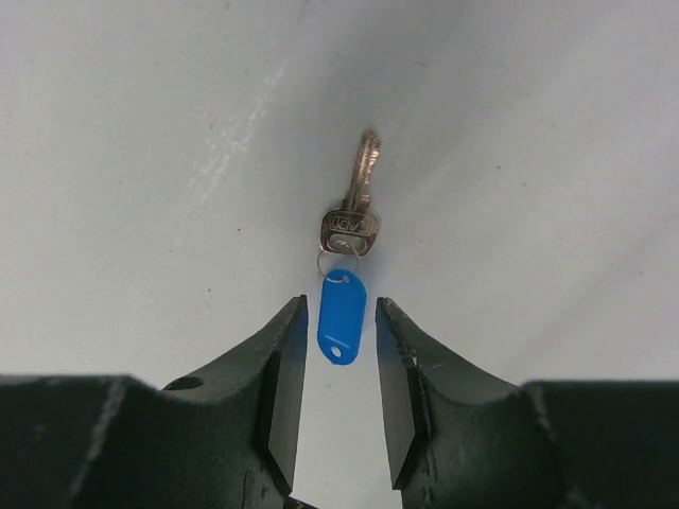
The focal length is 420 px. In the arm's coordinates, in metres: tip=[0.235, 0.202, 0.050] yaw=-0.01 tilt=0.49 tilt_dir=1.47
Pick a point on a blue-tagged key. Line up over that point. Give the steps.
Blue-tagged key: pixel (343, 297)
Spot straight below the gripper: (338, 267)
Error right in the picture ≈ 0.002 m
Error up in the picture ≈ -0.012 m
Picture right, in the arm's axes = (cos(yaw), sin(yaw)) = (cos(-0.01), sin(-0.01)) = (1.000, -0.010)
Picture up, in the arm's axes = (-sin(yaw), cos(yaw)) = (0.010, 1.000)
Move = error right · picture right + error up · picture up = 0.002 · (1.000, -0.010) + (-0.012) · (0.010, 1.000) = (0.002, -0.012) m
Target = tip + move = (0.235, 0.202) + (0.002, -0.012) = (0.237, 0.190) m
Distance to move = √(0.002² + (-0.012)²) = 0.012 m
Already lined up (within 0.02 m)? 0.012 < 0.02, so yes
